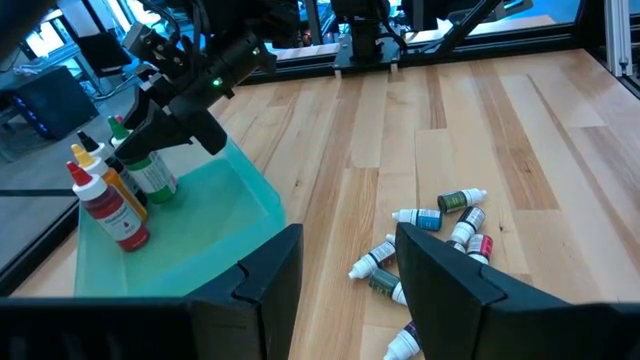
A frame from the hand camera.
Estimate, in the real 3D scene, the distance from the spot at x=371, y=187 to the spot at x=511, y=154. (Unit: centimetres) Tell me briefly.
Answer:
~16.8 cm
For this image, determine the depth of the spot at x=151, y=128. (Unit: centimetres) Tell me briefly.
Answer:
Maybe 34.5 cm.
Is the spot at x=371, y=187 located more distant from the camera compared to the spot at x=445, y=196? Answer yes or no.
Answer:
Yes
